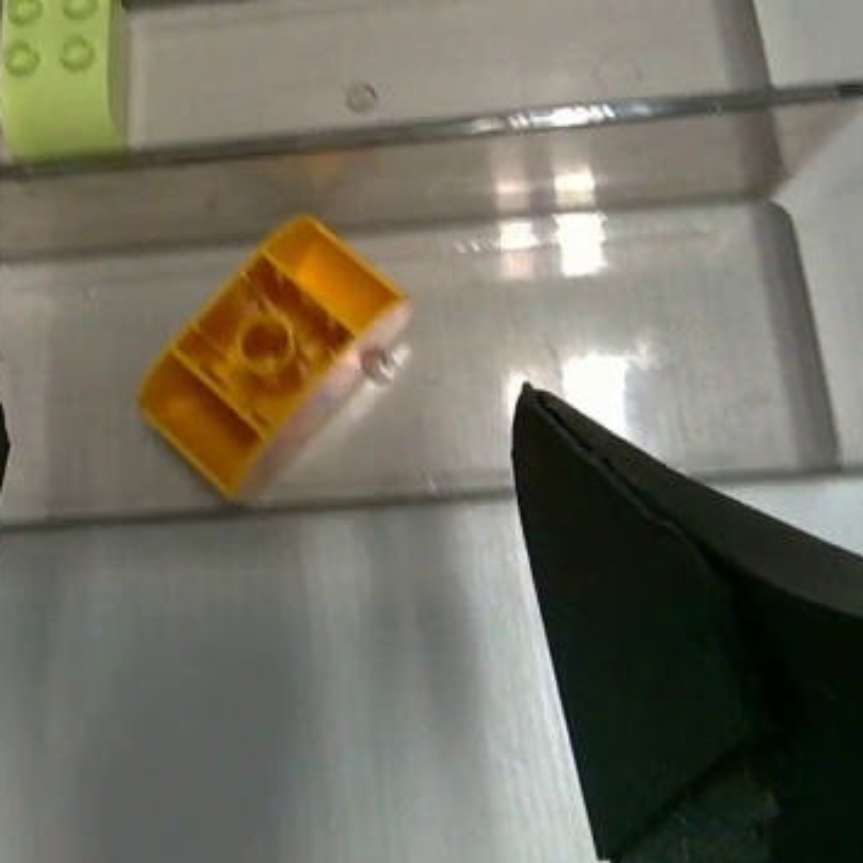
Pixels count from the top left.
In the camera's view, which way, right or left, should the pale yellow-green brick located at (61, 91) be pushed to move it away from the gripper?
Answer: left
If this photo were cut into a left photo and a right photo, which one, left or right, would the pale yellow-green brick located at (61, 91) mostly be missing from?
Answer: right
